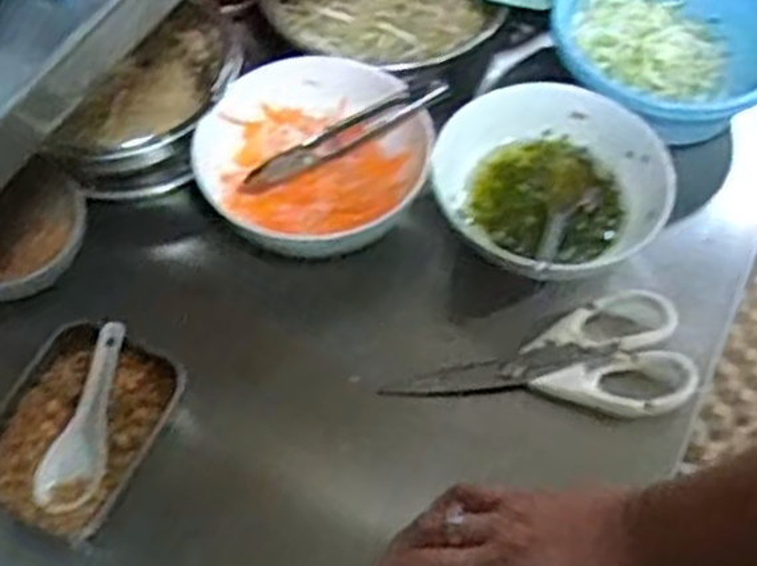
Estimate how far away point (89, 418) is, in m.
0.66
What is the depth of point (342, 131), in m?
0.76
